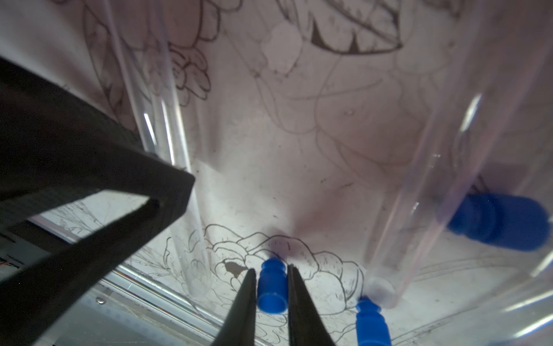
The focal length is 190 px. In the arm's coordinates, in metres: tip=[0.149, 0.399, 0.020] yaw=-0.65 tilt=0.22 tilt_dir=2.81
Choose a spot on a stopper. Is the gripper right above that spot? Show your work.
Stopper: at (271, 285)
Spot straight below the gripper: (273, 280)
Error right in the image ≈ 0.001 m
Error up in the image ≈ 0.004 m
Image right, in the arm's axes = (cos(yaw), sin(yaw)) = (cos(-0.65), sin(-0.65)) = (0.796, -0.605)
Image up, in the arm's axes = (-sin(yaw), cos(yaw)) = (0.605, 0.796)
Move = error right × image right + error up × image up = 0.001 × (0.796, -0.605) + 0.004 × (0.605, 0.796) = (0.003, 0.003) m
Goal = tip + move = (0.149, 0.399) + (0.003, 0.003) = (0.152, 0.402) m
Distance to move = √(0.003² + 0.003²) = 0.004 m
Lined up (within 0.02 m)? 0.004 < 0.02, so yes
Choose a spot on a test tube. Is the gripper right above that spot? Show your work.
Test tube: at (155, 119)
Spot straight below the gripper: (273, 280)
Error right in the image ≈ -0.051 m
Error up in the image ≈ 0.068 m
Image right, in the arm's axes = (cos(yaw), sin(yaw)) = (cos(-0.65), sin(-0.65)) = (0.796, -0.605)
Image up, in the arm's axes = (-sin(yaw), cos(yaw)) = (0.605, 0.796)
Move = error right × image right + error up × image up = -0.051 × (0.796, -0.605) + 0.068 × (0.605, 0.796) = (0.001, 0.085) m
Goal = tip + move = (0.149, 0.399) + (0.001, 0.085) = (0.150, 0.484) m
Distance to move = √(0.001² + 0.085²) = 0.085 m
Lined up (within 0.02 m)? 0.085 ≥ 0.02, so no
